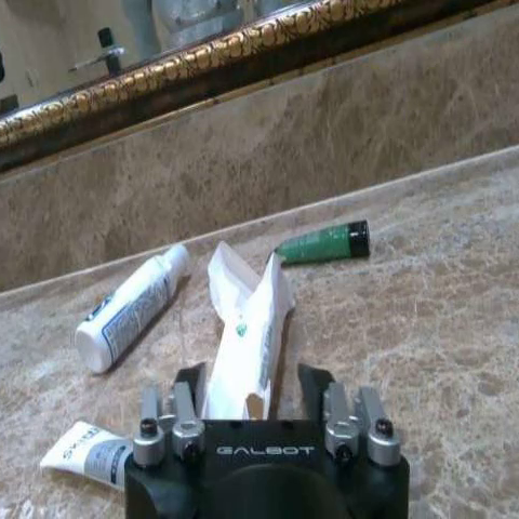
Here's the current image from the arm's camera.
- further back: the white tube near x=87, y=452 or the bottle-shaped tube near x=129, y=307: the bottle-shaped tube
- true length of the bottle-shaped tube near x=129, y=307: 14.1 cm
